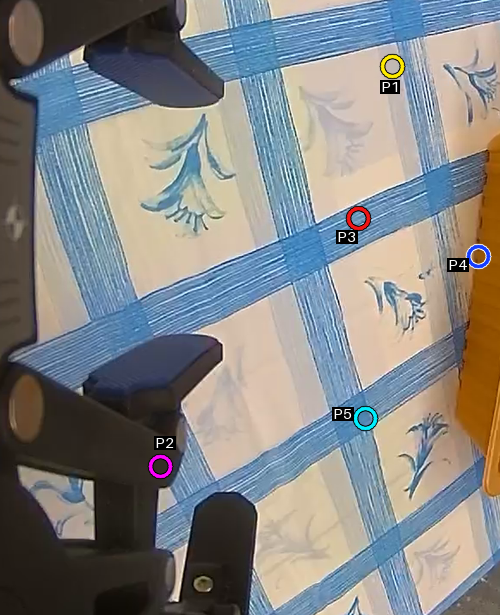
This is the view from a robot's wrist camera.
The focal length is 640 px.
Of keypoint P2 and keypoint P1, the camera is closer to keypoint P2.
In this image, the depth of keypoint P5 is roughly 41.2 centimeters.
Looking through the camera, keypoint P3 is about 37.7 centimeters away.
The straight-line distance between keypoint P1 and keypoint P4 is 14.9 centimeters.
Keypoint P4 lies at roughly 42.7 centimeters from the camera.
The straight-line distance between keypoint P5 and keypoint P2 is 33.0 centimeters.
